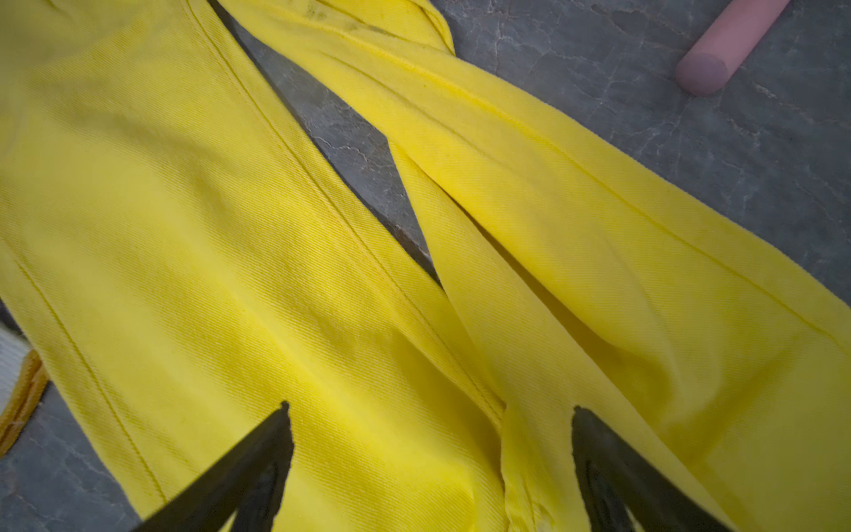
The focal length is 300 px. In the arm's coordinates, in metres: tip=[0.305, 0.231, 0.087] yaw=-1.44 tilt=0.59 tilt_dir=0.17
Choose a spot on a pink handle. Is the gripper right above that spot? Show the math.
Pink handle: at (727, 41)
Spot straight below the gripper: (430, 378)
Offset right in the picture ~ 0.160 m
Offset up in the picture ~ 0.169 m
Picture right, in the arm's axes = (cos(yaw), sin(yaw)) = (cos(-1.44), sin(-1.44)) = (0.130, -0.991)
Picture up, in the arm's axes = (-sin(yaw), cos(yaw)) = (0.991, 0.130)
Move = offset right * picture right + offset up * picture up = 0.160 * (0.130, -0.991) + 0.169 * (0.991, 0.130) = (0.188, -0.137) m
New position = tip + move = (0.305, 0.231) + (0.188, -0.137) = (0.493, 0.094) m
Length of the move = sqrt(0.188**2 + (-0.137)**2) = 0.233 m
Lined up (within 0.02 m)? 0.233 >= 0.02, so no
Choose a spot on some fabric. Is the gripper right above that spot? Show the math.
Fabric: at (184, 231)
Spot straight below the gripper: (430, 378)
Offset right in the picture ~ -0.147 m
Offset up in the picture ~ 0.077 m
Picture right, in the arm's axes = (cos(yaw), sin(yaw)) = (cos(-1.44), sin(-1.44)) = (0.130, -0.991)
Picture up, in the arm's axes = (-sin(yaw), cos(yaw)) = (0.991, 0.130)
Move = offset right * picture right + offset up * picture up = -0.147 * (0.130, -0.991) + 0.077 * (0.991, 0.130) = (0.057, 0.156) m
New position = tip + move = (0.305, 0.231) + (0.057, 0.156) = (0.362, 0.387) m
Length of the move = sqrt(0.057**2 + 0.156**2) = 0.166 m
Lined up (within 0.02 m)? 0.166 >= 0.02, so no
